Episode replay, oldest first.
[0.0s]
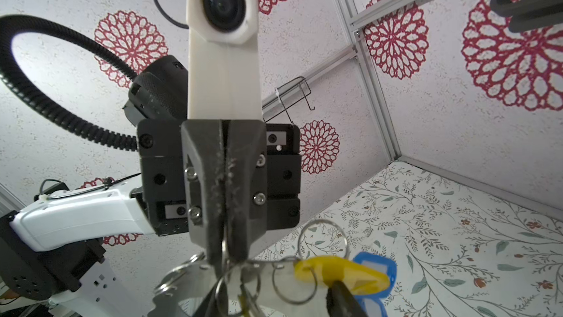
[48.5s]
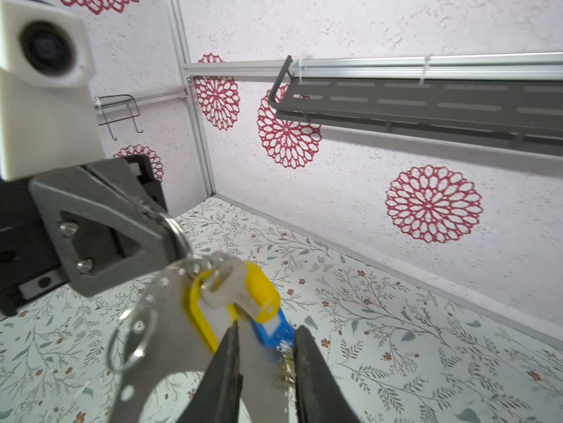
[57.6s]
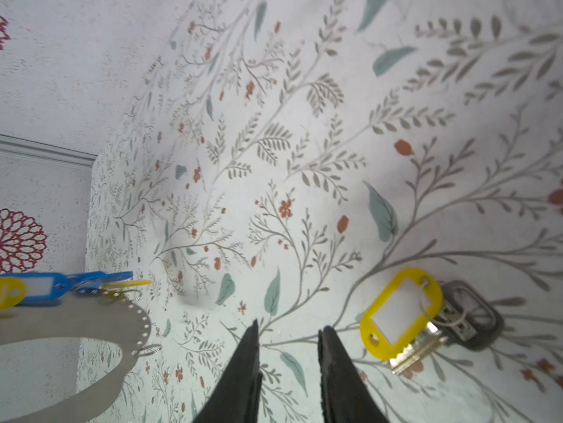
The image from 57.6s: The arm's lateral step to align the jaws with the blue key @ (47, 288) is twenty centimetres to the left.
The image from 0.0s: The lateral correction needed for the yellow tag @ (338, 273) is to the right.
